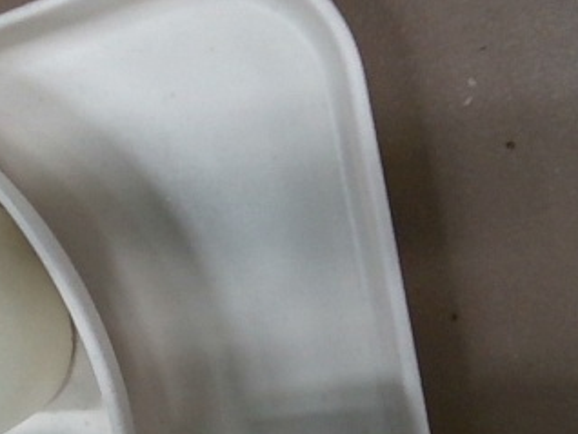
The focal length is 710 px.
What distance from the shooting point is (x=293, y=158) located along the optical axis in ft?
0.494

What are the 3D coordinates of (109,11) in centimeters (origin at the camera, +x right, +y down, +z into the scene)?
(-4.0, -4.6, 15.7)

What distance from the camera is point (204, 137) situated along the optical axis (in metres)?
0.155

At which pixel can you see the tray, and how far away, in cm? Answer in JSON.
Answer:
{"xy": [224, 211], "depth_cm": 15.7}

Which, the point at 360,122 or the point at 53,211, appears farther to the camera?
the point at 53,211

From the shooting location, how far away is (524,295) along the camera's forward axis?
0.473 ft

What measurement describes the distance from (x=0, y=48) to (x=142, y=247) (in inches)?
2.40

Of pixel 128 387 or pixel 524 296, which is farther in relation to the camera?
pixel 128 387

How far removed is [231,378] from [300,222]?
0.133 feet

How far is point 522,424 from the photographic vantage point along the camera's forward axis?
0.147 m

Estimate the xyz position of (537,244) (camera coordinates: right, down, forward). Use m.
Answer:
(0.047, 0.005, 0.143)

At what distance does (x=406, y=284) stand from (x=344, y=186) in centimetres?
2.4

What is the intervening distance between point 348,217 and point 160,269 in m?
0.046

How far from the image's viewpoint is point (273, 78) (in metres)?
0.149

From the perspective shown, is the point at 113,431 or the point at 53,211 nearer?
the point at 113,431

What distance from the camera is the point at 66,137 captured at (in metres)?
0.165

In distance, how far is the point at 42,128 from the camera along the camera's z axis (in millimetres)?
167

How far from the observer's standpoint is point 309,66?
147 mm
